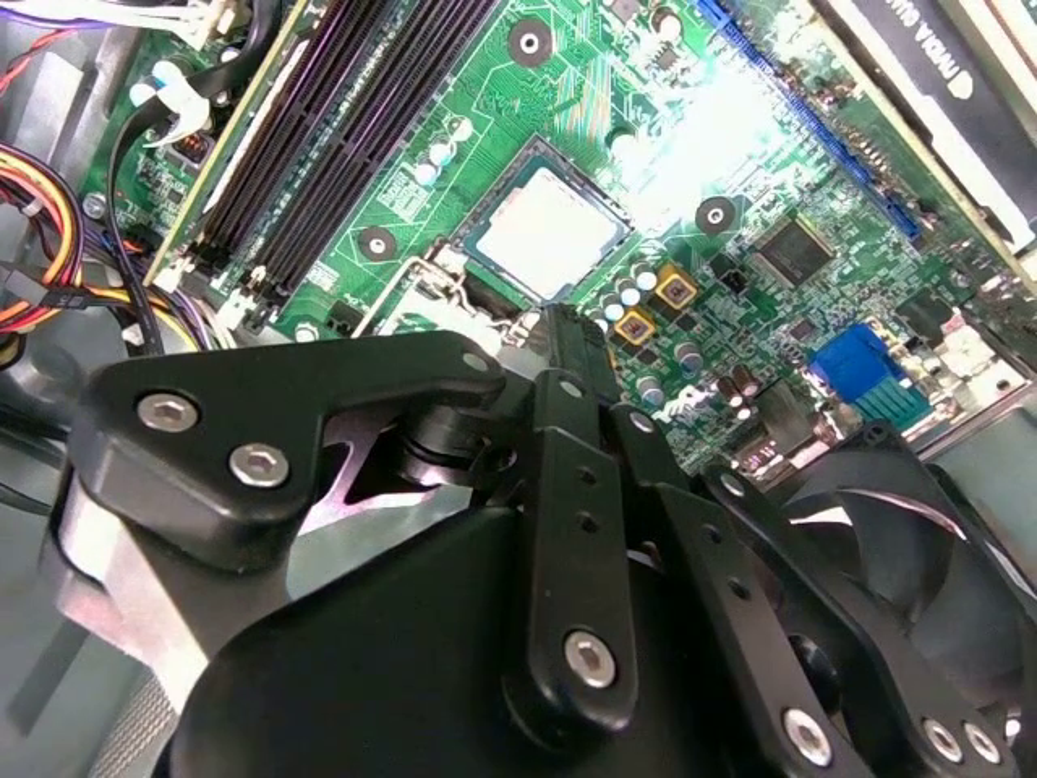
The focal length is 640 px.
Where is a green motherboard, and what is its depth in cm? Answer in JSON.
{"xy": [603, 161], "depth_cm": 18.9}
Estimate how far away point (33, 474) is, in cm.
24.5
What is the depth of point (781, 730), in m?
0.07
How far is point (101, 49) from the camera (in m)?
0.18
